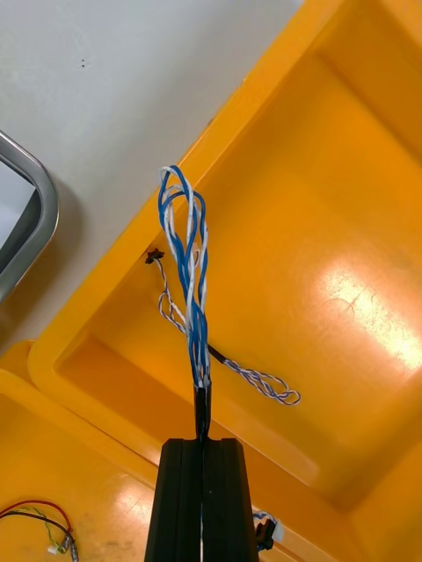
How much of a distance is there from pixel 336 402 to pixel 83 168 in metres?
0.280

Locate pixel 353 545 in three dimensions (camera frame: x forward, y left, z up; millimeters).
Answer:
(290, -127, -224)

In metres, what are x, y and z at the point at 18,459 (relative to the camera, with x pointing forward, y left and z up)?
(0.288, 0.155, -0.150)

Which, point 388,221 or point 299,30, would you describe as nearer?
point 299,30

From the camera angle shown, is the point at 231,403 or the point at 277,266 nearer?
the point at 277,266

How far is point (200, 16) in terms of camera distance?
233 mm

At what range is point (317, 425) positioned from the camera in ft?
0.999

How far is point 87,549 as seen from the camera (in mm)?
311

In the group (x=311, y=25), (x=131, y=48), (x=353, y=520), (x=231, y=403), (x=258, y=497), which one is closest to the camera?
(x=311, y=25)

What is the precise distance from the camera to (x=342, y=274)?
0.909ft

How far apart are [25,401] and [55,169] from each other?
0.516 ft

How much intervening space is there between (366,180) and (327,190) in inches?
1.24

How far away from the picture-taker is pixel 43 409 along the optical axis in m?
0.212

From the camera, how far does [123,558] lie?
12.48 inches

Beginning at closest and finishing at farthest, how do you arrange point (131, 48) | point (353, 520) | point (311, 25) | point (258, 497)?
point (311, 25)
point (131, 48)
point (258, 497)
point (353, 520)

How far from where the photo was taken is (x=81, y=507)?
0.302 m

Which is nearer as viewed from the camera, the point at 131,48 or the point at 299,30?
the point at 299,30

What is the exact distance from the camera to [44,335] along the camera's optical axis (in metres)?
0.203

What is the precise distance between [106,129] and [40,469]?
28.0cm

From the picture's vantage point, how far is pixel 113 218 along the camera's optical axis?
0.843ft

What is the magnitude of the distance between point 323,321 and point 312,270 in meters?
0.044

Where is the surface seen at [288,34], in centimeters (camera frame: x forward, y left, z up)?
(17.9, -4.4, 12.9)
